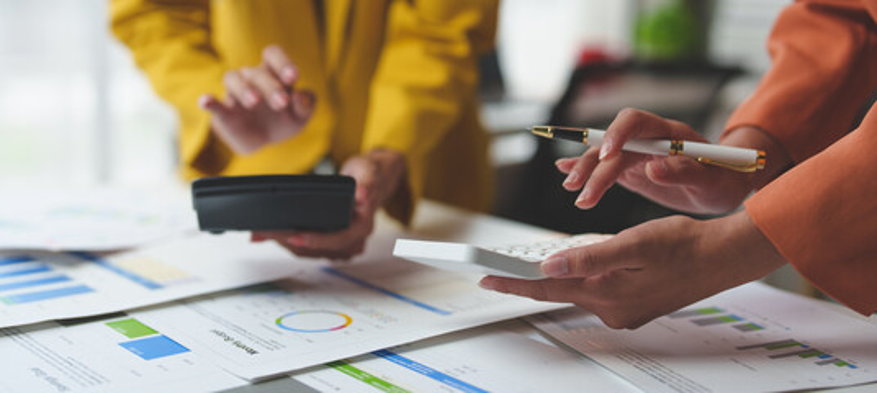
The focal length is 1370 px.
the depth at the white calculator at pixel <490, 256>? Measure in cm. No need to be exact.
Answer: 81 centimeters.
